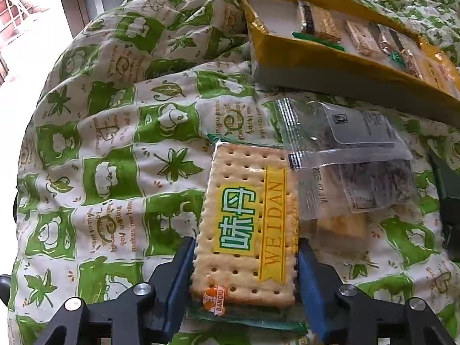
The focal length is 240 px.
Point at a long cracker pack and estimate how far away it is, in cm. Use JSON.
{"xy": [244, 262], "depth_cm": 9.8}
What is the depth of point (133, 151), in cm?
14.1
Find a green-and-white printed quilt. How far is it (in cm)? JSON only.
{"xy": [114, 159], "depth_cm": 14.1}
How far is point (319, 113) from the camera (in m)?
0.143
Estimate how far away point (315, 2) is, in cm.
25.8
